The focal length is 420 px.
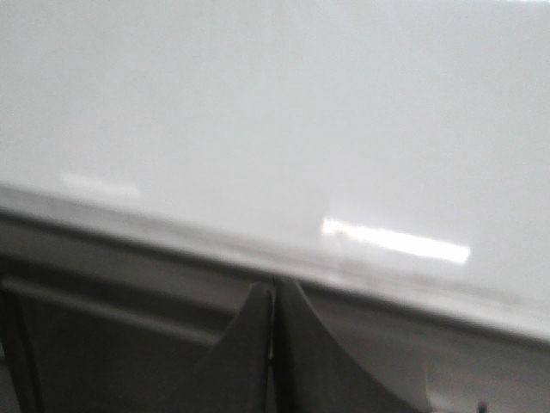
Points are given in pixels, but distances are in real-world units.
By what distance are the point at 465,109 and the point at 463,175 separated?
0.142ft

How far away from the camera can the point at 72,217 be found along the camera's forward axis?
318mm

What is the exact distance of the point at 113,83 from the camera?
1.069ft

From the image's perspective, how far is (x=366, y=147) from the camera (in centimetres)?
28.7

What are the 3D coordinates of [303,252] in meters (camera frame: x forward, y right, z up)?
(0.287, 0.017, -0.037)

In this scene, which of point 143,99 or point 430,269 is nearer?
point 430,269

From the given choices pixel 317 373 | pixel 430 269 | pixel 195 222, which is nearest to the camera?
pixel 317 373

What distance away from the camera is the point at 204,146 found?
0.31m

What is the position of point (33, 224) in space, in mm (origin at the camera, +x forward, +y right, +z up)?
(330, -190, -21)

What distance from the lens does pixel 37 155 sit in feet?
1.08

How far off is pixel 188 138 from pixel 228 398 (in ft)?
0.87

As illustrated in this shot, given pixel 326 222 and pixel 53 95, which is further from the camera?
pixel 53 95

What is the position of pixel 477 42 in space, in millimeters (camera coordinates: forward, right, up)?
(281, 131, 102)

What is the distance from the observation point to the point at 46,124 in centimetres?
33.2

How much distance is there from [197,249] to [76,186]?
0.11m

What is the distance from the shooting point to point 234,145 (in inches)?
11.96

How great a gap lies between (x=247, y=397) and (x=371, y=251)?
0.23 m

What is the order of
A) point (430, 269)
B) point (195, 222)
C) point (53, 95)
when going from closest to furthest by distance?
1. point (430, 269)
2. point (195, 222)
3. point (53, 95)

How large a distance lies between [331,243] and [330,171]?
0.162ft

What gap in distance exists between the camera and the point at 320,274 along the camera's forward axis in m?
0.28

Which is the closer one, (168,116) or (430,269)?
(430,269)

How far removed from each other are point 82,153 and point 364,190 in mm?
214

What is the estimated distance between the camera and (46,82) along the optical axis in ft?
1.10
